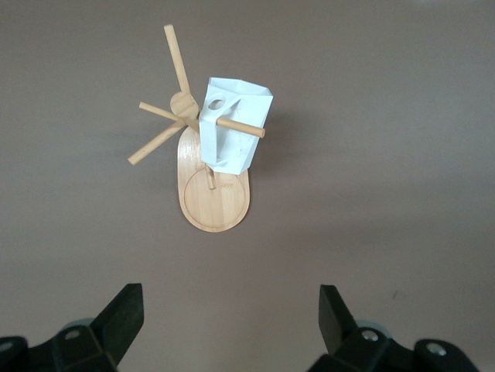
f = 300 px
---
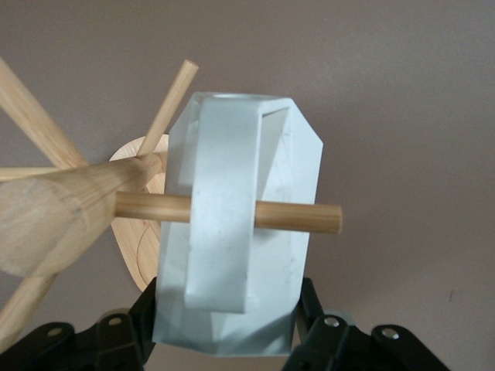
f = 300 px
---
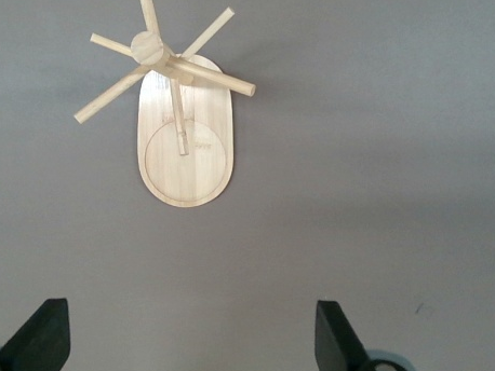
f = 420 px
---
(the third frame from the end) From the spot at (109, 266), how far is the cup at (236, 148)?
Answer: 41.4 cm
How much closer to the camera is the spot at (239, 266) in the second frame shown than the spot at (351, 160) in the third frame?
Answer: 52.4 cm
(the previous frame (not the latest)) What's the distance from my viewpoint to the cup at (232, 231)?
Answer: 9.8 cm
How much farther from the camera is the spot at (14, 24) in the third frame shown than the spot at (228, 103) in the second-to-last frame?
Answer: 46.2 cm
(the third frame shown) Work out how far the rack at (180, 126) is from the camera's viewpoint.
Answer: 42.4 cm
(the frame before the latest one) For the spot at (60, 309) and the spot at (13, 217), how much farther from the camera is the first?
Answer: 28.6 cm
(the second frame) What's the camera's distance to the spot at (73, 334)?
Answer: 10.8 cm
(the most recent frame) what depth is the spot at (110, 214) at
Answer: 62.0 cm
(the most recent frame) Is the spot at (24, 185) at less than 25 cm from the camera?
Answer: no
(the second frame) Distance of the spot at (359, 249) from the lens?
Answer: 42.9 cm
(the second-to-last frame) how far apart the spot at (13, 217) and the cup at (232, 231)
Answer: 5.8 cm
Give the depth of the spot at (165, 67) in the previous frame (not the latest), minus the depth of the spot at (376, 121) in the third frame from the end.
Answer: -25.0 cm
